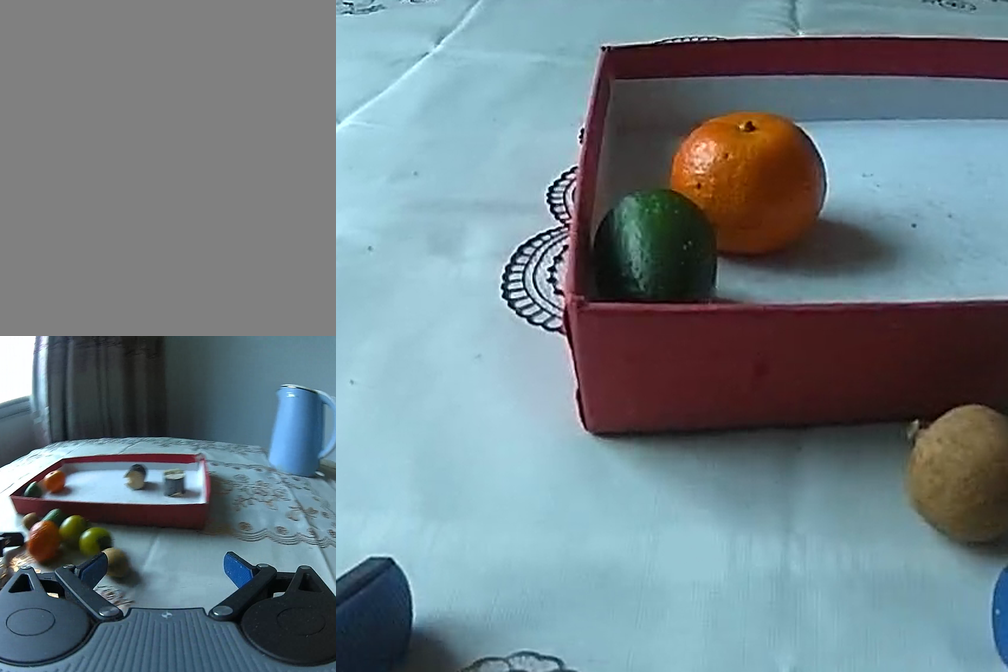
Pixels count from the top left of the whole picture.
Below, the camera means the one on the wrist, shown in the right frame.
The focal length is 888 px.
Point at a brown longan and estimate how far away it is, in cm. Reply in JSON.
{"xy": [969, 473], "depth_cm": 15.4}
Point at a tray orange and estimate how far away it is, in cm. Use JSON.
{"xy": [750, 183], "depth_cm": 23.2}
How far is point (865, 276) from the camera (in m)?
0.240
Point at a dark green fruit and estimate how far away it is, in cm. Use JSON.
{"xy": [655, 247], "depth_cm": 20.3}
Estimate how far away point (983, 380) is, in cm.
18.4
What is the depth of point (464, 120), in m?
0.353
